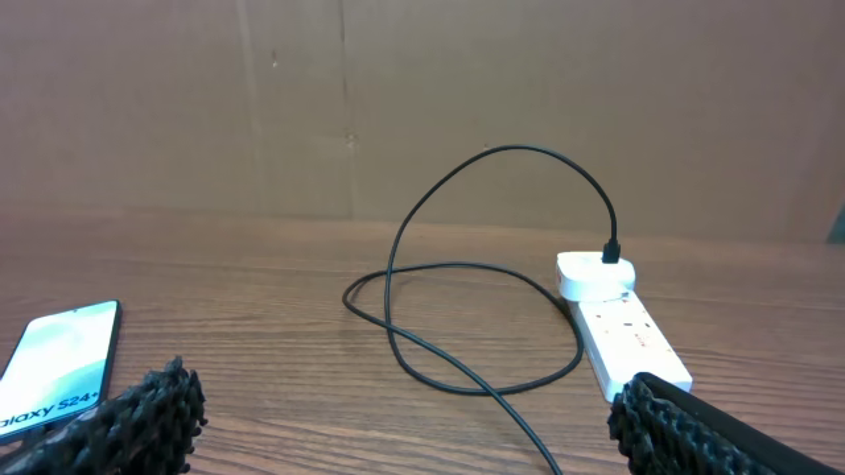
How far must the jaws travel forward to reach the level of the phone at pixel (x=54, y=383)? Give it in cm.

18.3 centimetres

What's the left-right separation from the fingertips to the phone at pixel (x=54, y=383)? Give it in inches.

Left by 11.4 inches

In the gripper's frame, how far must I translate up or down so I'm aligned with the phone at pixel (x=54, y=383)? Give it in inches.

Down by 6.9 inches

